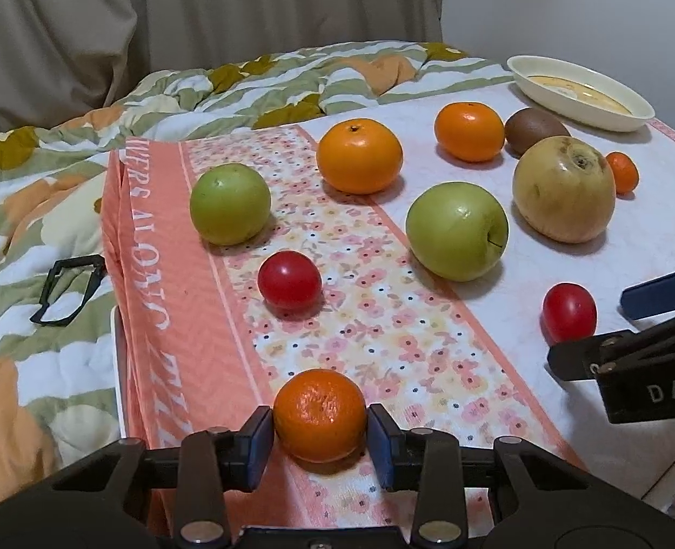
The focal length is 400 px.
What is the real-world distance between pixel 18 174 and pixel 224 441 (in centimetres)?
95.2

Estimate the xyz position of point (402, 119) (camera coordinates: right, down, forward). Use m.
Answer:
(0.063, -0.152, 0.371)

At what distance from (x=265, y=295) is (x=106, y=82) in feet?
4.247

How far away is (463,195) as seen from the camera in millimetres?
198

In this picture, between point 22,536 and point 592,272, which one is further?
point 592,272

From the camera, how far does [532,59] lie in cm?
45.7

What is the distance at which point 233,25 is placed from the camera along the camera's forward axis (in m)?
1.212

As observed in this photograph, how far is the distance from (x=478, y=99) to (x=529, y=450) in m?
0.419

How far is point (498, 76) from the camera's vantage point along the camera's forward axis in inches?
37.00

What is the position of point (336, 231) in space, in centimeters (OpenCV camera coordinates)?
(-0.1, -2.7, 25.6)

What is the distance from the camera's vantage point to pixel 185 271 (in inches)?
9.51

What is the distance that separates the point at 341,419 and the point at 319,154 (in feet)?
0.608

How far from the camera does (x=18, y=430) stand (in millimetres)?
365

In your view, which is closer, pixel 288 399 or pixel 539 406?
pixel 288 399

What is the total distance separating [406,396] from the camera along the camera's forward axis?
174mm

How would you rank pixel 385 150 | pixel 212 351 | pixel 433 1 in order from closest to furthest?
pixel 212 351, pixel 385 150, pixel 433 1

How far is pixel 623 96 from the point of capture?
0.414 meters
